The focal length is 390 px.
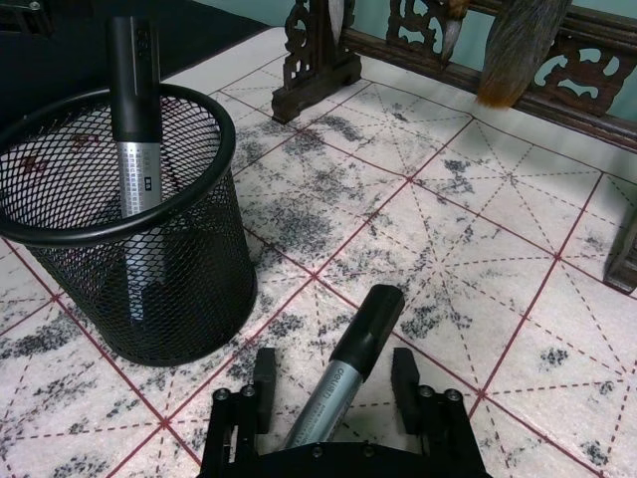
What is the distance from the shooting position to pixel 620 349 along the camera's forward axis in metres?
0.189

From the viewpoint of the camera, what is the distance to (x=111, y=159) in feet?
0.622

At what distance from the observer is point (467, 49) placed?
32.2 centimetres

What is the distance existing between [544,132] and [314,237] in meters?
0.208

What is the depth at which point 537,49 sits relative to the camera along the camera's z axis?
193mm

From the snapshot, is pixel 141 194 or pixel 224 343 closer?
pixel 141 194

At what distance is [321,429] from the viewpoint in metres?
0.158

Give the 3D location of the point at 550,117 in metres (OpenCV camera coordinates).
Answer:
(0.136, -0.071, 0.226)

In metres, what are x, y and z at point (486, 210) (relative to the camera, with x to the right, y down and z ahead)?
(0.109, -0.018, 0.250)

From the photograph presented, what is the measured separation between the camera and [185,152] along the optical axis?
0.612 ft

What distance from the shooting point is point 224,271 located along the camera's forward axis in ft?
0.556

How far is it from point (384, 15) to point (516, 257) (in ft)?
0.818

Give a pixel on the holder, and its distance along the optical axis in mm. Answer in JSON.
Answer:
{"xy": [129, 229], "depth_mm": 115}

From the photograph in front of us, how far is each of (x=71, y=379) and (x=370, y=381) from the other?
14.0 centimetres

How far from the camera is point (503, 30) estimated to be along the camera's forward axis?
0.193 m

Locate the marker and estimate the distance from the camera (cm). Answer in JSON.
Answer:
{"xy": [343, 370], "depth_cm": 17.0}

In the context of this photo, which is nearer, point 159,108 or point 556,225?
point 159,108

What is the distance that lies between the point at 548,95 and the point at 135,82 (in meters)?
0.215

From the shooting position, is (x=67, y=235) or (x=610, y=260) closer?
(x=67, y=235)
